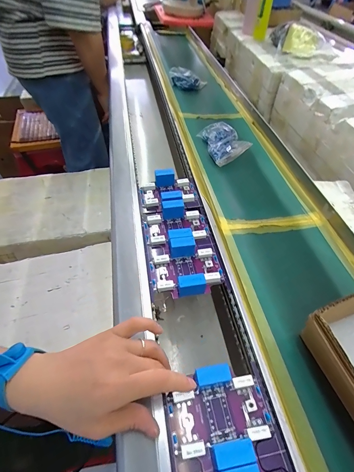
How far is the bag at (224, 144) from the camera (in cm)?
55.4
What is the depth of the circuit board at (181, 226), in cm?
41.4
